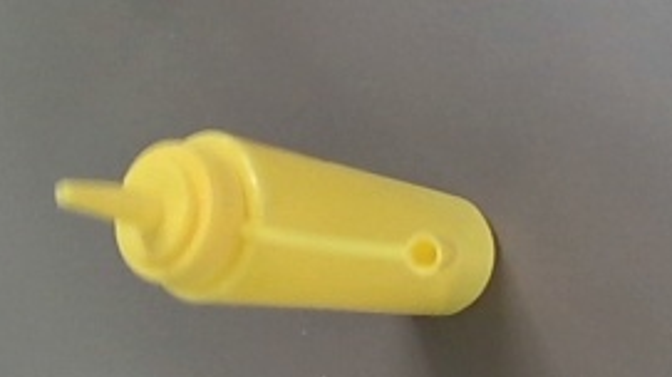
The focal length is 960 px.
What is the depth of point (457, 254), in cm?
34.3
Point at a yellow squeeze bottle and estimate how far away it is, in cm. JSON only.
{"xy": [226, 219], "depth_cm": 25.1}
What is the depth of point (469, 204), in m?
0.38
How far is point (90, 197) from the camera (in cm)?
24.5
